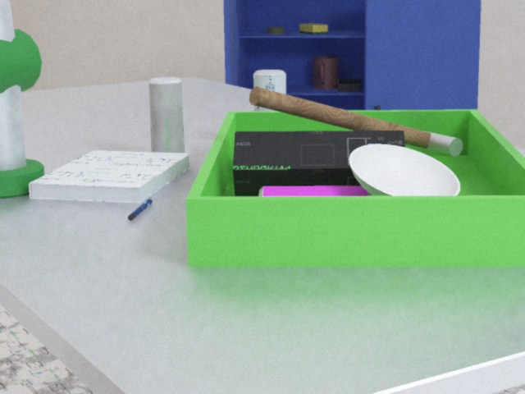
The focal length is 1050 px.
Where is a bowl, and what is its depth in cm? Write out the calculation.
Position in the image: (401, 172)
Endpoints: (352, 170), (450, 170)
Size in the image = 450 − 352 = 98 px
Real size ≈ 12.4 cm
Distance = focal length × real size ÷ size in the image = 1050 × 12.4 ÷ 98 = 132.9 cm
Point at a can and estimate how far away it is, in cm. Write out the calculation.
Position in the image: (166, 115)
Endpoints: (165, 77), (167, 152)
Size in the image = √((167 − 165)² + (152 − 77)²) = 75 px
Real size ≈ 11.7 cm
Distance = focal length × real size ÷ size in the image = 1050 × 11.7 ÷ 75 = 163.8 cm
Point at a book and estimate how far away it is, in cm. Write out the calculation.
Position in the image: (111, 176)
Endpoints: (46, 174), (174, 178)
Size in the image = √((174 − 46)² + (178 − 174)²) = 128 px
Real size ≈ 18.6 cm
Distance = focal length × real size ÷ size in the image = 1050 × 18.6 ÷ 128 = 152.6 cm
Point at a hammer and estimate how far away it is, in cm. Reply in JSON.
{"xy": [351, 120], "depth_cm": 145.4}
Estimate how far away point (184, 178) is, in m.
1.563
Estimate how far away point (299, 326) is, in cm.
95.4
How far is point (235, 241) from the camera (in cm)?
112.6
